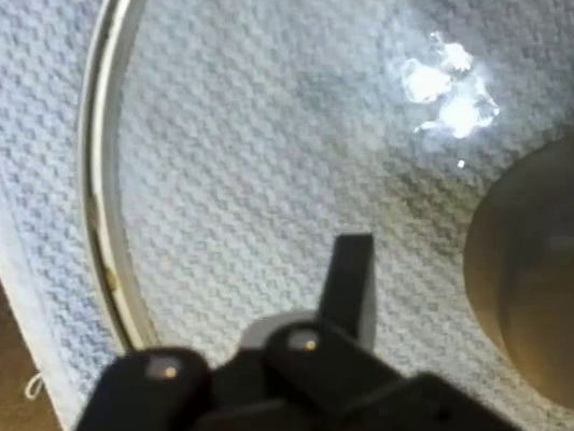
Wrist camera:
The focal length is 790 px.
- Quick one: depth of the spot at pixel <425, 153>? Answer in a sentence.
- The estimated depth of the spot at pixel <425, 153> from the camera is 20.4 cm.
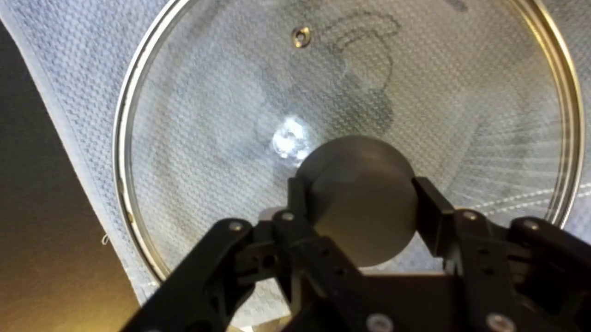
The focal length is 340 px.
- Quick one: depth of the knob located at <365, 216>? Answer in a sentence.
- The estimated depth of the knob located at <365, 216> from the camera is 14.8 cm.
